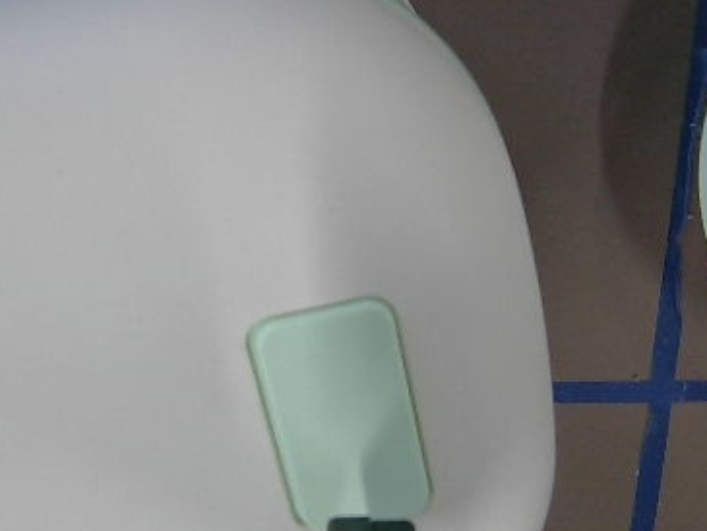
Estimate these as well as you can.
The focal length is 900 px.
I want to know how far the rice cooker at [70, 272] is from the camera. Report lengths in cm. Roughly 14.8 cm from the viewpoint.
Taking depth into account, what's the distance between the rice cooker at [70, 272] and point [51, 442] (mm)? They're about 34 mm apart.
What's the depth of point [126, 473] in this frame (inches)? That's 6.4 in.
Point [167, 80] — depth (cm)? Looks like 13.9 cm.
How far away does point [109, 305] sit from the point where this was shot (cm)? Its depth is about 15.0 cm.
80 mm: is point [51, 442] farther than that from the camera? yes
